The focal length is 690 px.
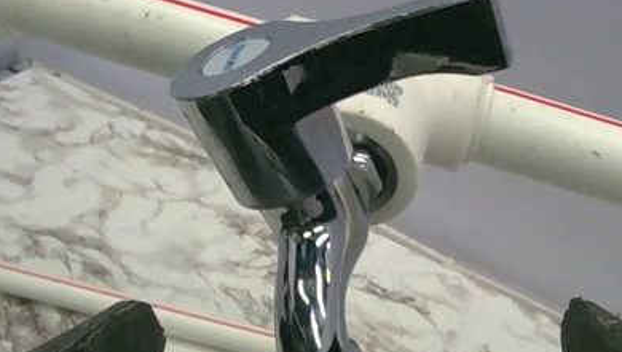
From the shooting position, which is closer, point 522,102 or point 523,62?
point 522,102

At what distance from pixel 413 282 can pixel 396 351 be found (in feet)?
0.313

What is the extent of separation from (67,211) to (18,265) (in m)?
0.082

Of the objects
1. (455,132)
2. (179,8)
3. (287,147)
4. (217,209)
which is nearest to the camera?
(287,147)

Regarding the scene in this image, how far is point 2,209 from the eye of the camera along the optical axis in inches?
27.36

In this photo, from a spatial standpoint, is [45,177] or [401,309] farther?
[45,177]

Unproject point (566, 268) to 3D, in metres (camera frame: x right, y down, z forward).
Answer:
(0.259, 0.093, 0.671)

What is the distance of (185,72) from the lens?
0.476ft

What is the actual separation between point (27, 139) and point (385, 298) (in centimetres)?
42.5

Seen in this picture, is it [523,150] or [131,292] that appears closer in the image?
[523,150]

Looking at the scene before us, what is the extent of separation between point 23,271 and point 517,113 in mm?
535

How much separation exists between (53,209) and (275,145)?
620 mm

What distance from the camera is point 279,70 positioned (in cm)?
12.8

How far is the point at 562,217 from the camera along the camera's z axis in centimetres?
64.6

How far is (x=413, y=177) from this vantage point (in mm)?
173

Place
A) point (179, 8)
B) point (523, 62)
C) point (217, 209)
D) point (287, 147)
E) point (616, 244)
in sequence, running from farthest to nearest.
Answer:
point (217, 209)
point (616, 244)
point (523, 62)
point (179, 8)
point (287, 147)

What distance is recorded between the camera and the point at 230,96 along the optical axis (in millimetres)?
129

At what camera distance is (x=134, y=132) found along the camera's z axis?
828 mm

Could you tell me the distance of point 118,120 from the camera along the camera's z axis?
0.842 meters

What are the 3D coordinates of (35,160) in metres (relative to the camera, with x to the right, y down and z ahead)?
(-0.286, -0.015, 0.762)

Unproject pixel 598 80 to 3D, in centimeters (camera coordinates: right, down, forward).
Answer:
(24.2, -8.0, 56.4)

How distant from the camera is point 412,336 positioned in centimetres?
63.4

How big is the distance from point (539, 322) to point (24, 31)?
587 mm
